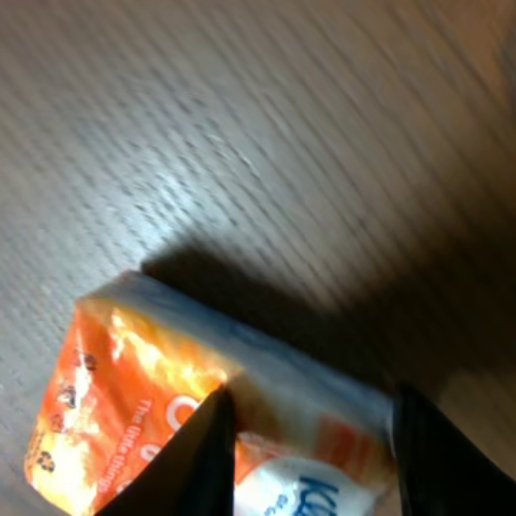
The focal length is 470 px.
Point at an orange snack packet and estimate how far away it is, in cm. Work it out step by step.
Pixel: (154, 351)
Edges: (51, 375), (383, 490)
Size in pixels = √((383 − 51)² + (490 − 375)²) = 351 px
Real size ≈ 7.7 cm
Depth = focal length × real size ÷ size in pixels = 470 × 7.7 ÷ 351 = 10.3 cm
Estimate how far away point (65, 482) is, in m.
0.104
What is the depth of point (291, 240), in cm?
10.7
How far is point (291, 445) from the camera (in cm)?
9.4
